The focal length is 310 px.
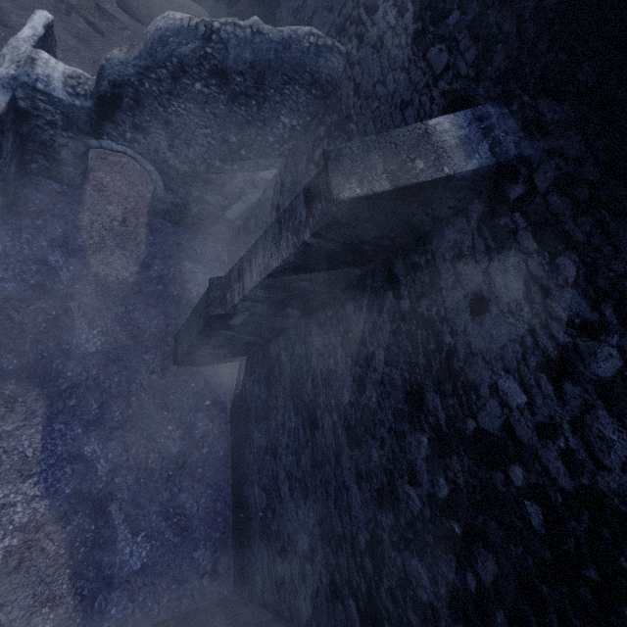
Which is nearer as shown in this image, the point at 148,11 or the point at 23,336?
the point at 23,336

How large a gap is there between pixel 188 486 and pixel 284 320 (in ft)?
10.8

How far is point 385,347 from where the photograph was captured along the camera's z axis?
3303 mm

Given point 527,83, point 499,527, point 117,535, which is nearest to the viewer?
point 499,527

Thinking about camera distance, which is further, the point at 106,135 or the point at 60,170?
the point at 60,170

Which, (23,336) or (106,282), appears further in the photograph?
(106,282)

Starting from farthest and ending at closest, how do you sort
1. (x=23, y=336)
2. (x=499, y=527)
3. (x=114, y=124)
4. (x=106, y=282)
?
(x=106, y=282) → (x=114, y=124) → (x=23, y=336) → (x=499, y=527)

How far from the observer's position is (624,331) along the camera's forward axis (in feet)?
6.10

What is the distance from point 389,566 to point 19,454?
492cm

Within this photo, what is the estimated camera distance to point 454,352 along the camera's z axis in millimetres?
2688

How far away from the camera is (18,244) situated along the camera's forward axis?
17.4 feet

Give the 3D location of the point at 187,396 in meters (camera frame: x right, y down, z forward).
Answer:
(-2.36, 1.55, 5.87)

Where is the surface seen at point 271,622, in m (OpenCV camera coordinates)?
(-0.52, 3.85, 3.90)

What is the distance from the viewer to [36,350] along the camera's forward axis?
4.85m

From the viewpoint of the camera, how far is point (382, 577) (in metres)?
2.90

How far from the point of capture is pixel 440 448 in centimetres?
265

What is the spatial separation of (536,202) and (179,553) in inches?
251

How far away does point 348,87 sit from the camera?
465 centimetres

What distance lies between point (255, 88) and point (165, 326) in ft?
14.7

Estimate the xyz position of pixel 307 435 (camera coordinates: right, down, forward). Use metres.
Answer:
(-0.08, 1.61, 4.13)

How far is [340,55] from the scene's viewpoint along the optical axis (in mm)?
4809

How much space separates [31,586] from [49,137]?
6585 millimetres

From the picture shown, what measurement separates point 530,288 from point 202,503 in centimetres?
569
